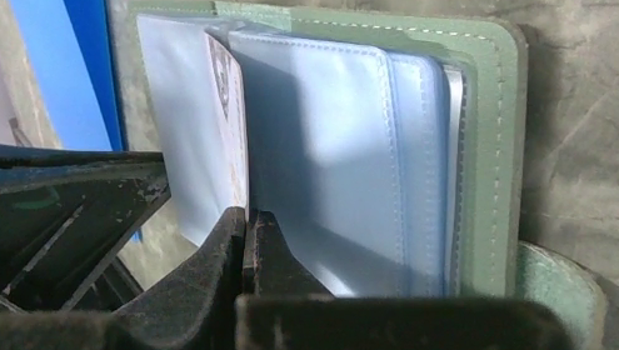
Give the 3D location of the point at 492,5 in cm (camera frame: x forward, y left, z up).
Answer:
(9.3, -3.1, 2.9)

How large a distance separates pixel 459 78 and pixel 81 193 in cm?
15.5

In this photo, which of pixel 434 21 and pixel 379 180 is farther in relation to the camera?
pixel 379 180

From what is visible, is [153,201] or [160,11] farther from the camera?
[153,201]

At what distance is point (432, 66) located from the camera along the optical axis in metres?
0.099

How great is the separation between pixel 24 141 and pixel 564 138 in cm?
61.9

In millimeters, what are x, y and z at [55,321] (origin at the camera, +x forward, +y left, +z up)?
(33, 16, -9)

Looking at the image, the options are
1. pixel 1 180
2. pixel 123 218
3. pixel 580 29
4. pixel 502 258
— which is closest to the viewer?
pixel 580 29

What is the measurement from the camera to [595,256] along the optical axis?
0.312ft

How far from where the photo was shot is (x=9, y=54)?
0.493 meters

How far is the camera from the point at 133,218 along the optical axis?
216 mm

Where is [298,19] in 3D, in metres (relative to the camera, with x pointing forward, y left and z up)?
(0.130, 0.003, 0.038)

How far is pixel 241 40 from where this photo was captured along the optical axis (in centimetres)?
14.4

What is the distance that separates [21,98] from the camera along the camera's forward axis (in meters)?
0.514

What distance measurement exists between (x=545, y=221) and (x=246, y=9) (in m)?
0.093

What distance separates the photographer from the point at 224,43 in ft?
0.494

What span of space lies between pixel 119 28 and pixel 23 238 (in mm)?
101

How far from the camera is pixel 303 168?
14.3 centimetres

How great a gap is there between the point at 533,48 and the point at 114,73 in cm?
21.8

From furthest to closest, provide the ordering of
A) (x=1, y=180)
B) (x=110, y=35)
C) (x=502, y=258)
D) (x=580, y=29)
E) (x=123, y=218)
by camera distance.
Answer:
(x=110, y=35) > (x=123, y=218) > (x=1, y=180) > (x=502, y=258) > (x=580, y=29)

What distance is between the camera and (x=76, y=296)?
0.685 feet

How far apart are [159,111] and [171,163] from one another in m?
0.020

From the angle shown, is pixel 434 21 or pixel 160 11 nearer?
pixel 434 21
